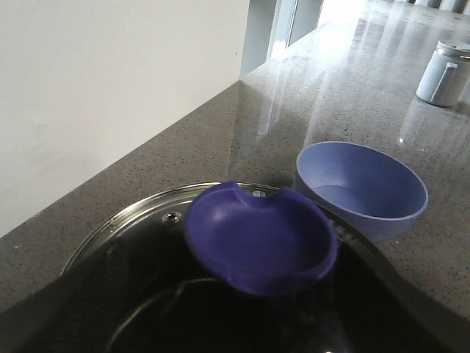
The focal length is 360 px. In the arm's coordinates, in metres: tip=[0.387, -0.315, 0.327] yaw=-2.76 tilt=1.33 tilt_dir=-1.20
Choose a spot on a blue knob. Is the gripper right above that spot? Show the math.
Blue knob: at (261, 234)
Going straight down, the gripper lands: below the picture
Error right in the picture ≈ 0.013 m
Error up in the picture ≈ 0.032 m
Picture right, in the arm's axes = (cos(yaw), sin(yaw)) = (cos(-2.76), sin(-2.76)) = (-0.928, -0.372)
Picture up, in the arm's axes = (-sin(yaw), cos(yaw)) = (0.372, -0.928)
Move = error right * picture right + error up * picture up = 0.013 * (-0.928, -0.372) + 0.032 * (0.372, -0.928) = (0.000, -0.035) m
Goal = tip + move = (0.387, -0.315) + (0.000, -0.035) = (0.387, -0.350) m
Distance to move = sqrt(0.000^2 + (-0.035)^2) = 0.035 m
Lined up (within 0.02 m)? 0.035 >= 0.02, so no
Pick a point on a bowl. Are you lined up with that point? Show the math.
Bowl: at (363, 188)
Going straight down, the gripper lands: below the picture
Error right in the picture ≈ 0.194 m
Error up in the picture ≈ 0.308 m
Picture right, in the arm's axes = (cos(yaw), sin(yaw)) = (cos(-2.76), sin(-2.76)) = (-0.928, -0.372)
Picture up, in the arm's axes = (-sin(yaw), cos(yaw)) = (0.372, -0.928)
Move = error right * picture right + error up * picture up = 0.194 * (-0.928, -0.372) + 0.308 * (0.372, -0.928) = (-0.065, -0.358) m
Goal = tip + move = (0.387, -0.315) + (-0.065, -0.358) = (0.322, -0.673) m
Distance to move = sqrt((-0.065)^2 + (-0.358)^2) = 0.364 m
Lined up (within 0.02 m)? 0.364 >= 0.02, so no
